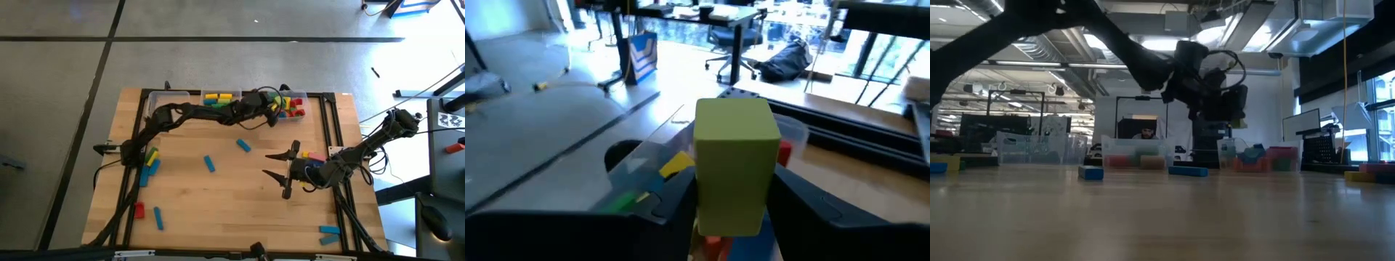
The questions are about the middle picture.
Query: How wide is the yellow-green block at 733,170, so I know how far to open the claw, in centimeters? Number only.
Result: 2.8
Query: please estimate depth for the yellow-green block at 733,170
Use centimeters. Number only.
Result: 8.5
